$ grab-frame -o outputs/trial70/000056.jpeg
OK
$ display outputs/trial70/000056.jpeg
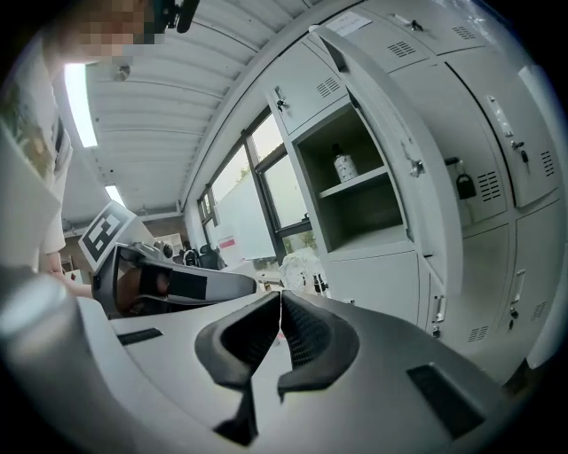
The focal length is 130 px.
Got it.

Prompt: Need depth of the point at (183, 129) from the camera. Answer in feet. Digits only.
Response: 4.8

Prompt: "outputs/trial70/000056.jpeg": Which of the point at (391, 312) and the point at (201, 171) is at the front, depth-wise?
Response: point at (391, 312)

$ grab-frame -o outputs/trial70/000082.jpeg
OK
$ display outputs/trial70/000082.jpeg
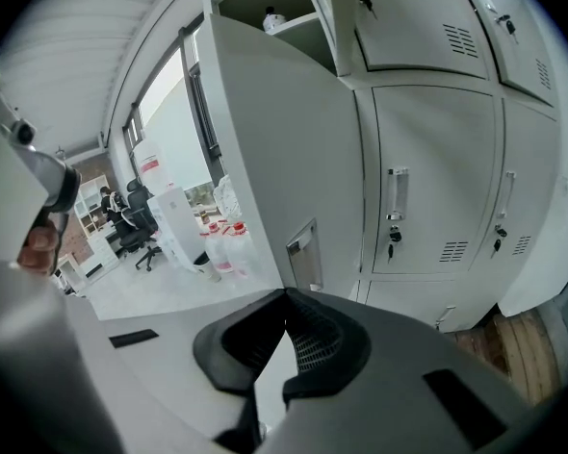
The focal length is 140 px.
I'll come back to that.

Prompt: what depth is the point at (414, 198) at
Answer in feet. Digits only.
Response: 0.7

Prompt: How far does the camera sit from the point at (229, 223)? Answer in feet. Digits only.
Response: 3.5

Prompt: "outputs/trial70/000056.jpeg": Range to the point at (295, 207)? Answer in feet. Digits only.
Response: 4.5

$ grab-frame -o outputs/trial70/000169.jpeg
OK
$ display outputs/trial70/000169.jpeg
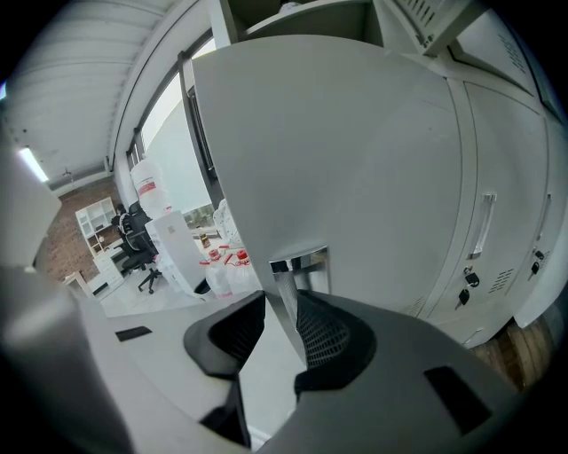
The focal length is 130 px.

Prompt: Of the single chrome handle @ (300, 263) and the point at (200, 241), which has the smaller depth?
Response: single chrome handle @ (300, 263)

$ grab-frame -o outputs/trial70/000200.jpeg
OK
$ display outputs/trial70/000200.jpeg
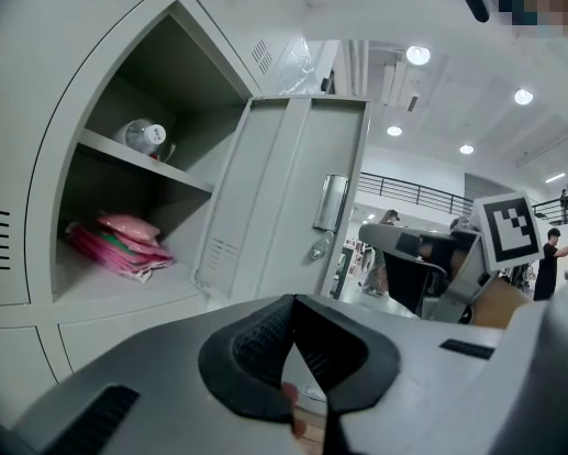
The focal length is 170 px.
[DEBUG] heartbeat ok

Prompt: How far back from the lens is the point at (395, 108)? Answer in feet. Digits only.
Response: 11.2

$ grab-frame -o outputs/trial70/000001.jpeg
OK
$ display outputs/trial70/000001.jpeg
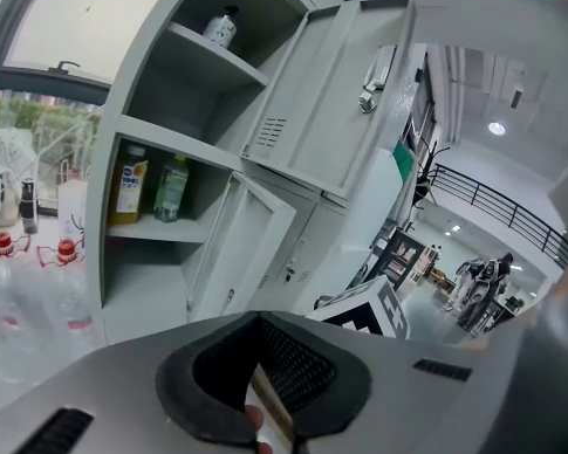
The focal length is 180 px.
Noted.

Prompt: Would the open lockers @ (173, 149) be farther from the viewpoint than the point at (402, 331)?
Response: yes

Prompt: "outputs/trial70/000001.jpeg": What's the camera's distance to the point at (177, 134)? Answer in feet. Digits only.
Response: 0.8

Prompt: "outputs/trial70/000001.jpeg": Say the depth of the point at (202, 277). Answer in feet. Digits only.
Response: 1.5

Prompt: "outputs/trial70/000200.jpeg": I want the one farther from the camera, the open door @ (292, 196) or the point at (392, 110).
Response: point at (392, 110)

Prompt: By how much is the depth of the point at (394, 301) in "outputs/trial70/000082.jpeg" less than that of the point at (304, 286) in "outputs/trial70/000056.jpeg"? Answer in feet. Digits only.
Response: 2.8

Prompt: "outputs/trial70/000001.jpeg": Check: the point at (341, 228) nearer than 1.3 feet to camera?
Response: no

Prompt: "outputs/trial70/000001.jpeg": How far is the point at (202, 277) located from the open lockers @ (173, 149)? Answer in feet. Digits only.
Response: 1.1

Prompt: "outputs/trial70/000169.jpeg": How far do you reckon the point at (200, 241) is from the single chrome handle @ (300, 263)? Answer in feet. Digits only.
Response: 5.2

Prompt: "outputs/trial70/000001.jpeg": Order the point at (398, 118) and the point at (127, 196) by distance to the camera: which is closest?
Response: point at (127, 196)

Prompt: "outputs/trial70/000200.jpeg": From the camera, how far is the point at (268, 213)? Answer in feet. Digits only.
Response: 0.9

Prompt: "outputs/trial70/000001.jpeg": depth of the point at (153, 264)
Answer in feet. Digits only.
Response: 1.7

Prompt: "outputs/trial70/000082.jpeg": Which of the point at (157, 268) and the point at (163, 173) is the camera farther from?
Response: point at (157, 268)

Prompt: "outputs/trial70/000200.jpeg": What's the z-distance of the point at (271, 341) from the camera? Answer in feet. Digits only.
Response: 0.3

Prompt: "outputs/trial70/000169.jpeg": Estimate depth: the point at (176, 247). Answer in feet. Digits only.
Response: 3.2

